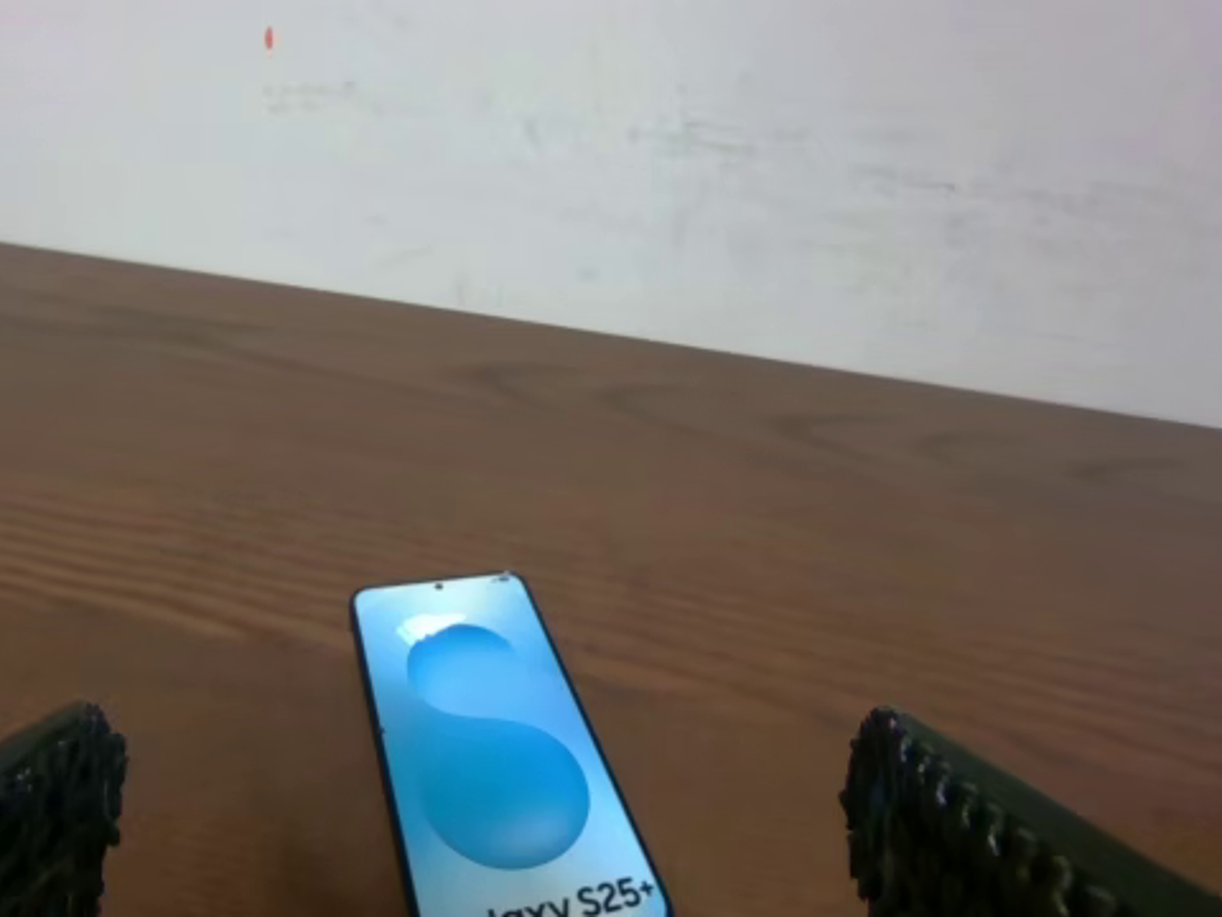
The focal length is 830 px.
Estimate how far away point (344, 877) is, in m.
0.246
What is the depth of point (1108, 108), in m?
0.513
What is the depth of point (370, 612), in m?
0.329
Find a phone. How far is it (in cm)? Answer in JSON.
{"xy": [518, 836], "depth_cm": 25.4}
